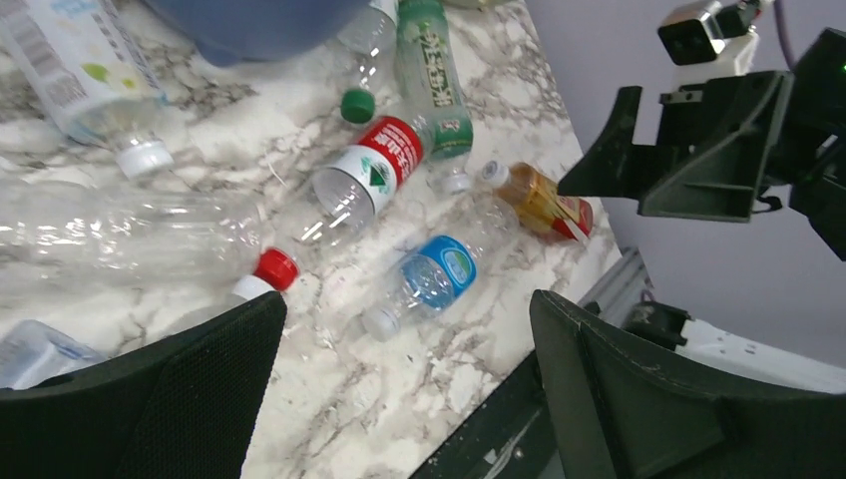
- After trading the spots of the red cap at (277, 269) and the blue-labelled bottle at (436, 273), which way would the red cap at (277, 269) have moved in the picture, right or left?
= right
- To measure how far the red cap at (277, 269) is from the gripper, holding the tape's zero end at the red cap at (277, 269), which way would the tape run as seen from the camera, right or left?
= right
